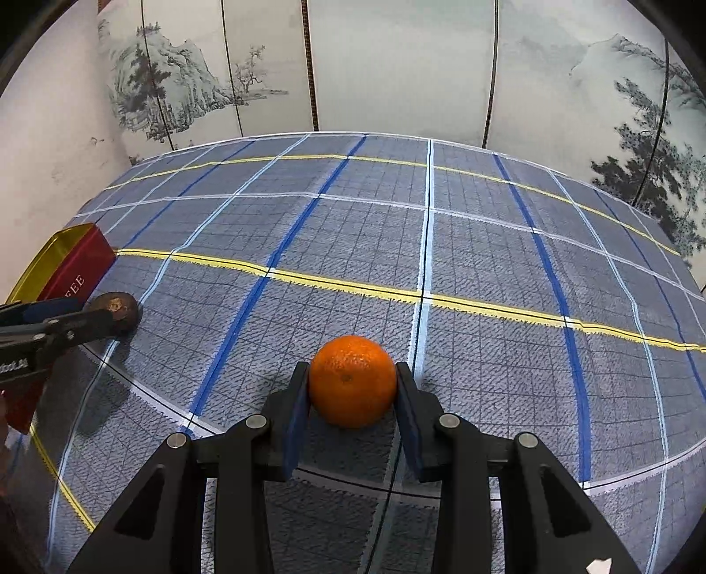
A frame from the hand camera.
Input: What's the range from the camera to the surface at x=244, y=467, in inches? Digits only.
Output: 2.2
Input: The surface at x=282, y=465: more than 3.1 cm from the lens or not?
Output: yes
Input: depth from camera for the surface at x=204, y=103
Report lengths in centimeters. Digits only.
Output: 84.7
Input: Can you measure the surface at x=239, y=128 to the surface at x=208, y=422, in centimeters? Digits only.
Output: 122.3
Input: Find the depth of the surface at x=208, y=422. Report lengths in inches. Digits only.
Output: 4.4
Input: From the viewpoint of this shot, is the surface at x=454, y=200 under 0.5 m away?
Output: yes
